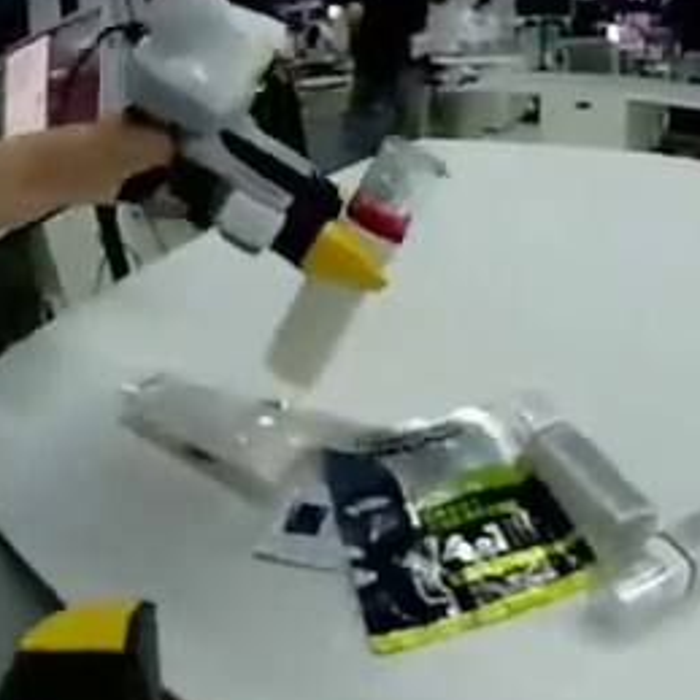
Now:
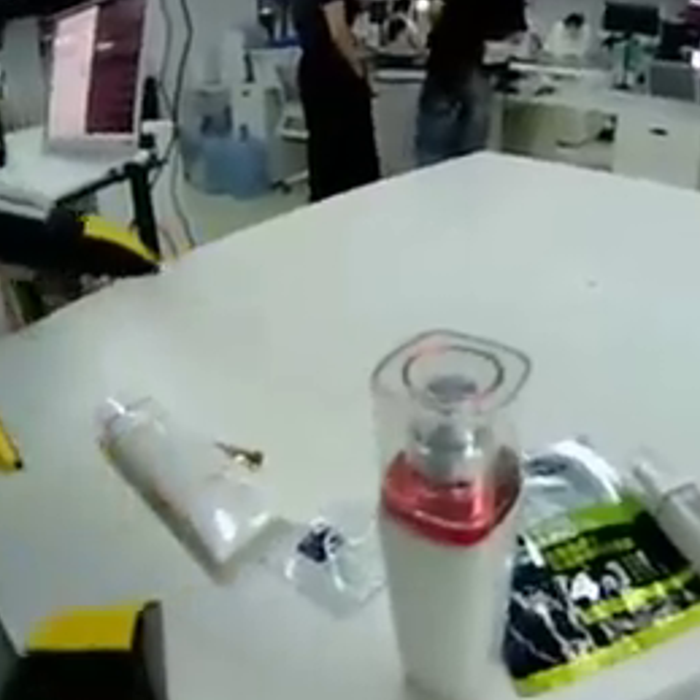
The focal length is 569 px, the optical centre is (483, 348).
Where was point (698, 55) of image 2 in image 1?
[613, 28]
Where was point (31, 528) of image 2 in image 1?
[66, 508]
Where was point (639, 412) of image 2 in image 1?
[602, 331]
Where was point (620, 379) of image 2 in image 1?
[581, 308]
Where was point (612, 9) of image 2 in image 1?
out of view
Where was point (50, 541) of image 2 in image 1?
[87, 516]
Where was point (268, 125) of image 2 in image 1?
hidden
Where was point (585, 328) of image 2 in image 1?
[542, 272]
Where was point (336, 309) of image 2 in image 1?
hidden
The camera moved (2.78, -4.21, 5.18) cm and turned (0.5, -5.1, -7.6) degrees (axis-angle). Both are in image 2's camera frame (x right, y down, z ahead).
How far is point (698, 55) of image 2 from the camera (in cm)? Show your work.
In image 1: (613, 28)
Lens distortion: too large to triangulate
Depth by eye ≈ 412.6 cm
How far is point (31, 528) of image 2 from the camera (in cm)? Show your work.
In image 1: (66, 508)
Lens distortion: too large to triangulate
Depth by eye ≈ 26.7 cm
